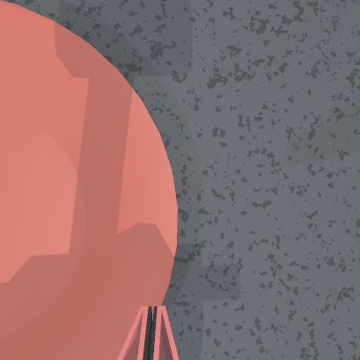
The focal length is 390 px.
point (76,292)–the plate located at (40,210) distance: 5.4 cm
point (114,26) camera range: 24.6 cm
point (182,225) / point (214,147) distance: 5.6 cm
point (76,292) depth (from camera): 23.6 cm
